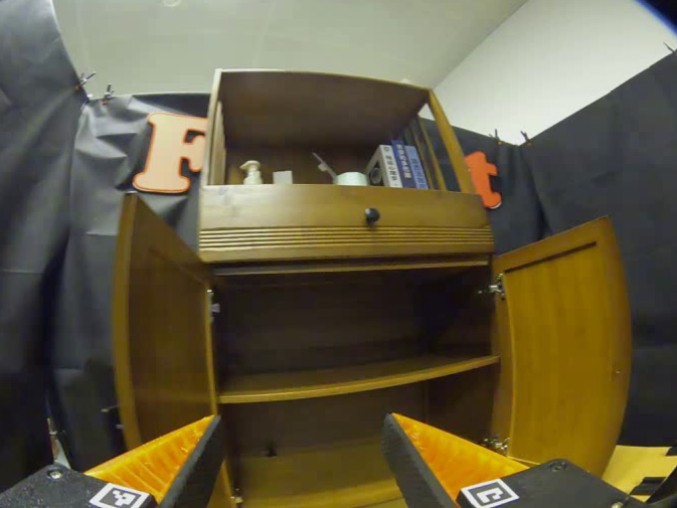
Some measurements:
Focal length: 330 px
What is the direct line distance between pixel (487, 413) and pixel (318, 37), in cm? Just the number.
231.0
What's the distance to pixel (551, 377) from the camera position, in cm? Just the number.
40.8
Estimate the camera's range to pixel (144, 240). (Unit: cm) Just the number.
21.2
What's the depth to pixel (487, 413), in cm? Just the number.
55.0
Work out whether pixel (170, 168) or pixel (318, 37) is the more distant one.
pixel (318, 37)
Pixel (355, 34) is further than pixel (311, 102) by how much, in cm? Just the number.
91.9
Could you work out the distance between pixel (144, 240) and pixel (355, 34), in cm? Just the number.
221.2
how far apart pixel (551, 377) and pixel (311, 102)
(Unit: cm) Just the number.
85.4
